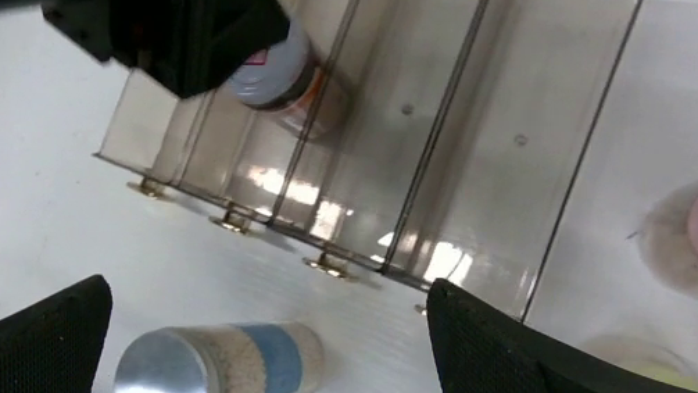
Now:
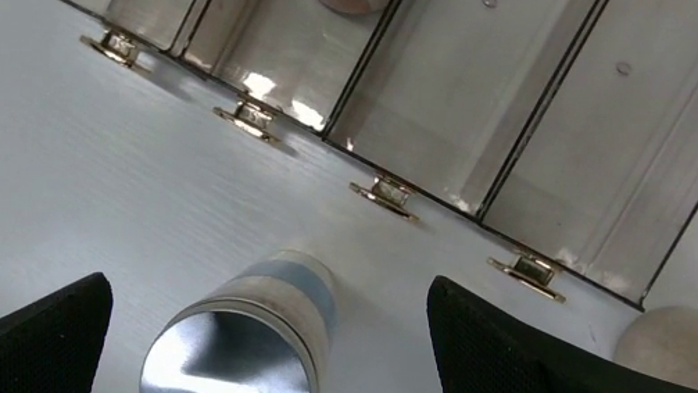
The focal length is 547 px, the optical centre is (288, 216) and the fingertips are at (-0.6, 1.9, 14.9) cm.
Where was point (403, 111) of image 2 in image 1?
[345, 200]
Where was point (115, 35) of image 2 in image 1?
[146, 178]
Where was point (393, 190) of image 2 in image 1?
[337, 259]
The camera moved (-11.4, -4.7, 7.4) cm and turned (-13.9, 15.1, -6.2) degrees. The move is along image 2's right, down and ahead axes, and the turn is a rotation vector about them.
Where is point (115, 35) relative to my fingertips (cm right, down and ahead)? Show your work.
Same point in image 1: (146, 178)
Lens distortion: small
Without the rotation = (146, 178) rotated by (13.9, -15.1, 6.2) degrees = (-23, -1)
Shift in x = -23 - 115 = -138 px
Pixels from centre = -23 - 288 = -311 px
Depth = (focal length × move right - pixels from centre × move ahead) / shift = (547 × (-11.4) - (-311) × 7.4) / (-138) = (-6235.8 - (-2301.4)) / (-138) = -3934.4 / (-138) = 28.5 cm
Right of the camera = (x - centre x) × depth / focal length = (115 - 288) × 28.5 / 547 = -9.0 cm
Down from the camera = (y - centre y) × depth / focal length = (35 - 216) × 28.5 / 547 = -9.4 cm
From the fingertips = (right, down, depth) - fingertips = (-9.0, -9.4, 28.5) - (-0.6, 1.9, 14.9) = (-8.4, -11.3, 13.6) cm
Would the fingertips close on that exact spot? no
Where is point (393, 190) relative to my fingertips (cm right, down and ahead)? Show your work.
Same point in image 1: (337, 259)
Lens distortion: small
Without the rotation = (337, 259) rotated by (13.9, -15.1, 6.2) degrees = (193, 122)
Shift in x = 193 - 393 = -200 px
Pixels from centre = 193 - 288 = -95 px
Depth = (focal length × move right - pixels from centre × move ahead) / shift = (547 × (-11.4) - (-95) × 7.4) / (-200) = (-6235.8 - (-703)) / (-200) = -5532.8 / (-200) = 27.7 cm
Right of the camera = (x - centre x) × depth / focal length = (393 - 288) × 27.7 / 547 = 5.3 cm
Down from the camera = (y - centre y) × depth / focal length = (190 - 216) × 27.7 / 547 = -1.3 cm
From the fingertips = (right, down, depth) - fingertips = (5.3, -1.3, 27.7) - (-0.6, 1.9, 14.9) = (5.9, -3.2, 12.8) cm
Would the fingertips close on that exact spot? no
